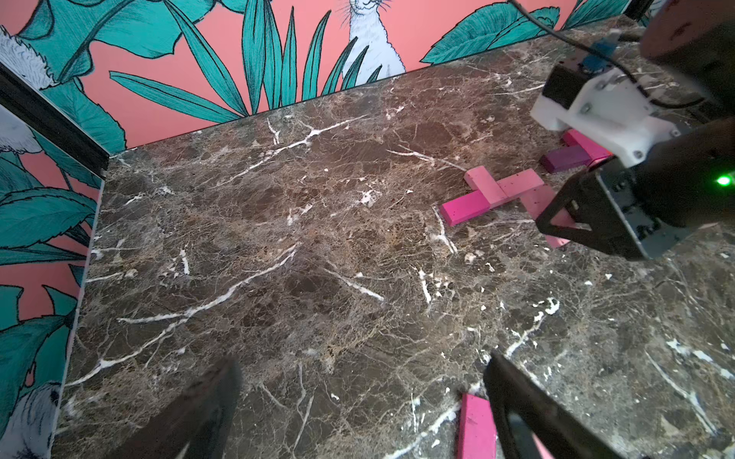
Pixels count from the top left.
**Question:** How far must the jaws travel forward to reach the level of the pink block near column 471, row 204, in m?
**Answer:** It's 0.265m.

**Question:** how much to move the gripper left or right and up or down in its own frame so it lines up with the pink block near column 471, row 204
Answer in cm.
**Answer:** You'd move 15.2cm right and 5.2cm down.

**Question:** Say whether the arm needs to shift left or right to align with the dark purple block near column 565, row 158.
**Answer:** right

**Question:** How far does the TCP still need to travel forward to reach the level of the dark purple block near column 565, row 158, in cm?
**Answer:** 32.2cm forward.

